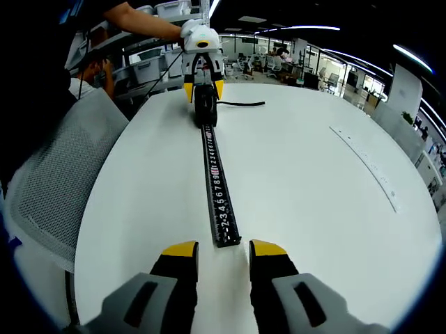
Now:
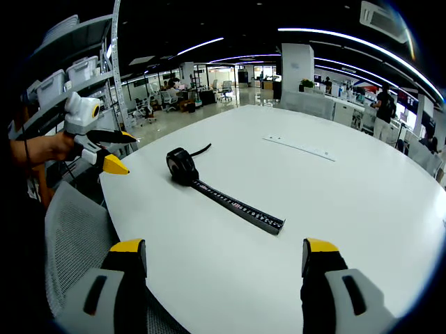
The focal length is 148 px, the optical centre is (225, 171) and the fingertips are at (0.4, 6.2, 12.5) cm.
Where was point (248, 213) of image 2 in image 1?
[214, 190]
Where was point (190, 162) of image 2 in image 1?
[211, 101]
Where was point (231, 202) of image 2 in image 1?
[213, 165]
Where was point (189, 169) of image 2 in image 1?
[208, 108]
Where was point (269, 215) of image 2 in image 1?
[233, 213]
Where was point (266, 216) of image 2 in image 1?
[229, 210]
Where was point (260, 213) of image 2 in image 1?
[227, 201]
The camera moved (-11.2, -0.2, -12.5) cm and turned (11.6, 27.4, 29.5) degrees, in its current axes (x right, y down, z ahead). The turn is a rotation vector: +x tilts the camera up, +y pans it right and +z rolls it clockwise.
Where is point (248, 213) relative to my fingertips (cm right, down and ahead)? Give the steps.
In image 1: (214, 190)
Lens distortion: small
With the camera's turn undone = (214, 190) rotated by (-11.6, -27.4, -29.5) degrees = (157, 250)
Parallax in x = 157 - 248 = -91 px
Pixels from centre = 157 - 225 = -68 px
Depth = (focal length · move right - pixels from centre · move ahead) / parallax = (148 · (-11.2) - (-68) · (-12.5)) / (-91) = (-1657.6 - 850) / (-91) = -2507.6 / (-91) = 27.6 cm
Right of the camera ≈ 4.4 cm
Down from the camera ≈ 8.2 cm
From the fingertips = (right, down, depth) - fingertips = (4.4, 8.2, 27.6) - (0.4, 6.2, 12.5) = (4.0, 2.0, 15.1) cm
Between the fingers? no
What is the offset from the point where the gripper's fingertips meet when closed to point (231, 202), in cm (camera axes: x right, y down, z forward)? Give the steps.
In image 1: (213, 165)
Lens distortion: small
With the camera's turn undone = (213, 165) rotated by (-11.6, -27.4, -29.5) degrees = (142, 225)
Parallax in x = 142 - 231 = -89 px
Pixels from centre = 142 - 225 = -83 px
Depth = (focal length · move right - pixels from centre · move ahead) / parallax = (148 · (-11.2) - (-83) · (-12.5)) / (-89) = (-1657.6 - 1037.5) / (-89) = -2695.1 / (-89) = 30.3 cm
Right of the camera ≈ 1.2 cm
Down from the camera ≈ 6.5 cm
From the fingertips = (right, down, depth) - fingertips = (1.2, 6.5, 30.3) - (0.4, 6.2, 12.5) = (0.8, 0.3, 17.8) cm
Between the fingers? no
